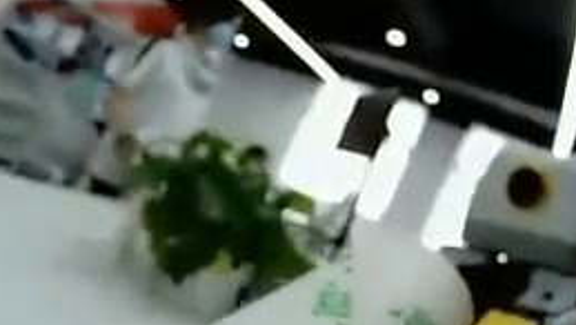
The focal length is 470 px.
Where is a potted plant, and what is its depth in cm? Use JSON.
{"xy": [214, 208], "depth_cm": 73.6}
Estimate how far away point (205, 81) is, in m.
1.744
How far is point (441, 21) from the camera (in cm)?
409.5
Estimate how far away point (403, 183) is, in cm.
576.3
